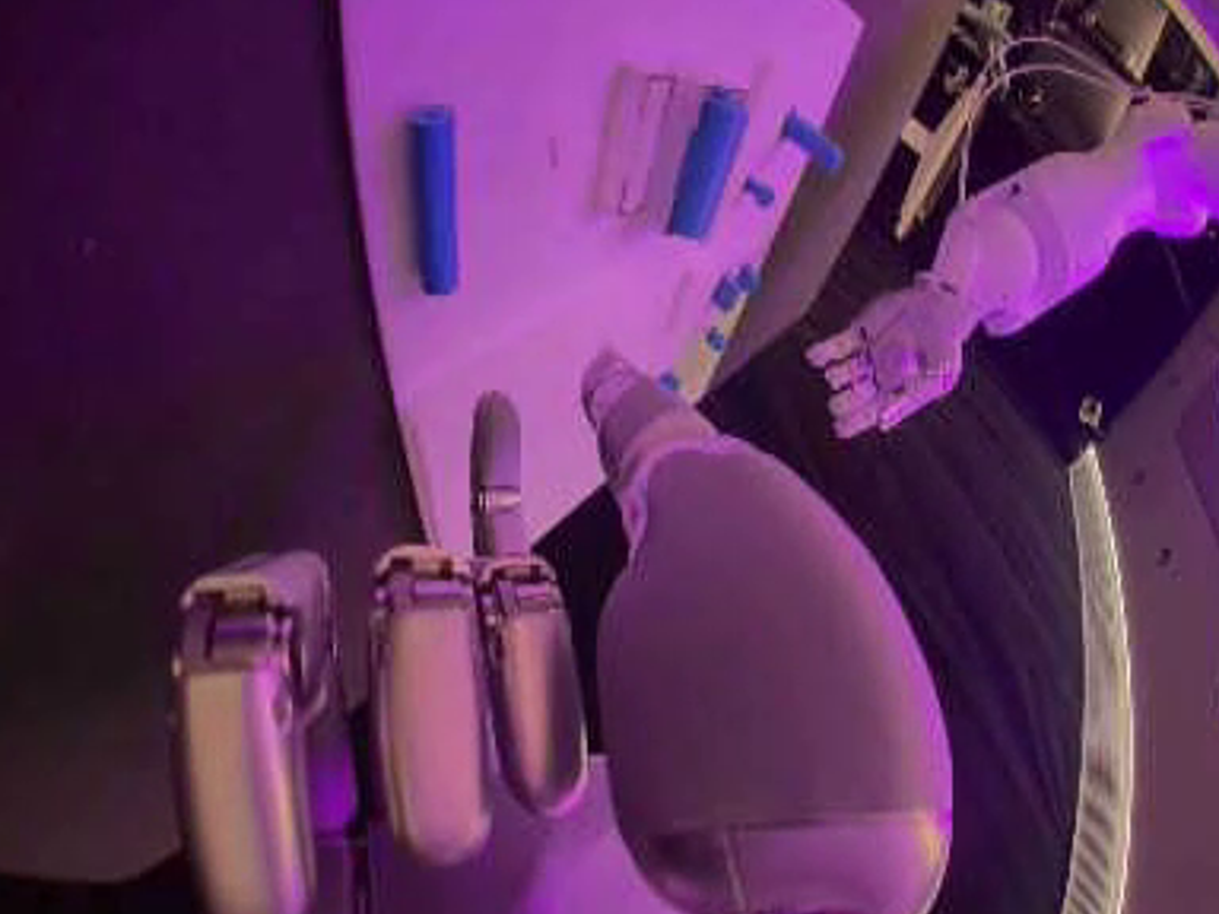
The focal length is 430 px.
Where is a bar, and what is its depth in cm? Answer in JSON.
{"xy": [433, 195], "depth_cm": 11.0}
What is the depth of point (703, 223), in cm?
20.2
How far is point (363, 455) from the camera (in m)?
0.181
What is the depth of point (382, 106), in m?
0.092
